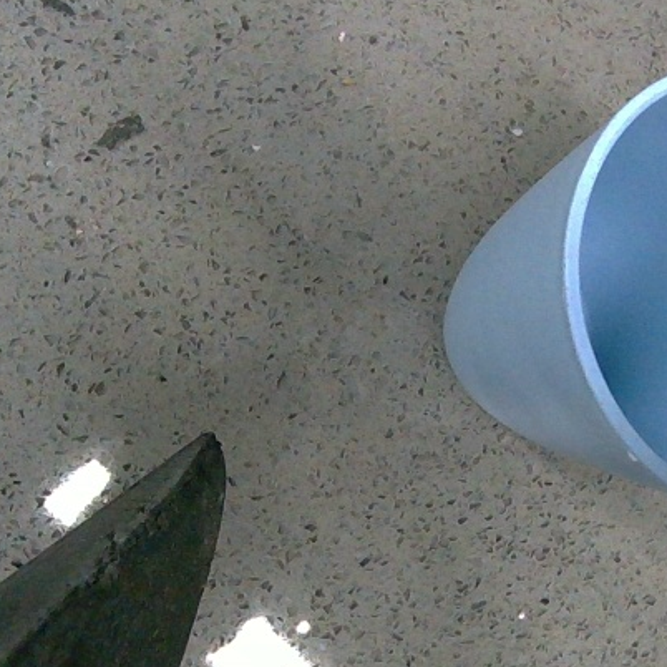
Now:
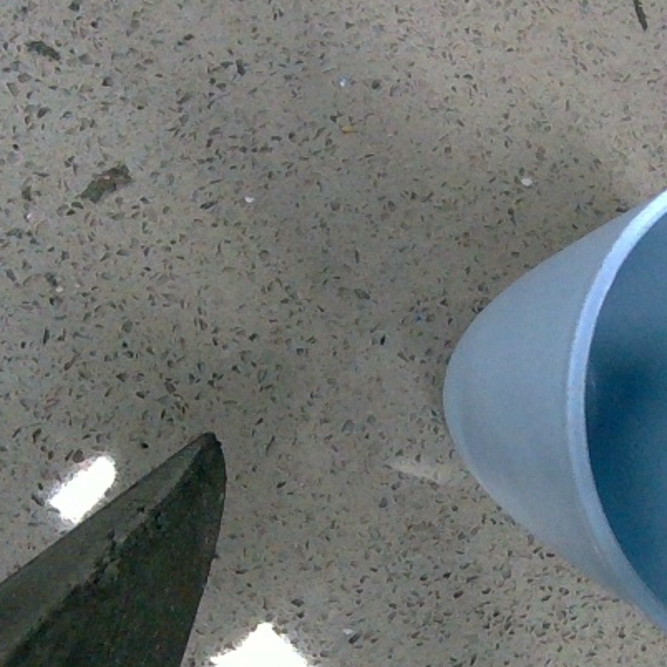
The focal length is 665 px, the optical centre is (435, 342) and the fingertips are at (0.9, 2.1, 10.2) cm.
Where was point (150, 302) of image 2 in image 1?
[164, 244]
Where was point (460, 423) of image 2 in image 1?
[463, 355]
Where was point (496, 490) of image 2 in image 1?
[504, 412]
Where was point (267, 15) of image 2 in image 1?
out of view
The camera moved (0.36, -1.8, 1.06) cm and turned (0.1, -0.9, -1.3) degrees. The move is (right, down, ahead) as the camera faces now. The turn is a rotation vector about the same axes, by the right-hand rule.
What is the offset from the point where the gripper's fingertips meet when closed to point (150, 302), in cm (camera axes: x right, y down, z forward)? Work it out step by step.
In image 1: (164, 244)
Lens distortion: small
Without the rotation = (164, 244) rotated by (-0.1, 0.9, 1.3) degrees = (178, 240)
Parallax in y = 240 − 302 = -62 px
Pixels from centre = 240 − 342 = -102 px
Depth = (focal length × move down − pixels from centre × move ahead) ÷ parallax = (665 × (-1.8) − (-102) × 1.06) ÷ (-62) = (-1197 − (-108.12)) ÷ (-62) = -1088.88 ÷ (-62) = 17.6 cm
Right of the camera = (x − centre x) × depth ÷ focal length = (150 − 435) × 17.6 ÷ 665 = -7.5 cm
Down from the camera = (y − centre y) × depth ÷ focal length = (302 − 342) × 17.6 ÷ 665 = -1.1 cm
Offset = (right, down, depth) − fingertips = (-7.5, -1.1, 17.6) − (0.9, 2.1, 10.2) = (-8.4, -3.2, 7.4) cm
Between the fingers? no
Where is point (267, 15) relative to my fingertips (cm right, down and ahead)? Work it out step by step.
In image 1: out of view, so can't triangulate
Depth ≈ 18.6 cm
Right of the camera = (x − centre x) × depth ÷ focal length = (267 − 435) × 18.6 ÷ 665 = -4.7 cm
Down from the camera = (y − centre y) × depth ÷ focal length = (15 − 342) × 18.6 ÷ 665 = -9.1 cm
Offset = (right, down, depth) − fingertips = (-4.7, -9.1, 18.6) − (0.9, 2.1, 10.2) = (-5.6, -11.2, 8.4) cm
Between the fingers? no
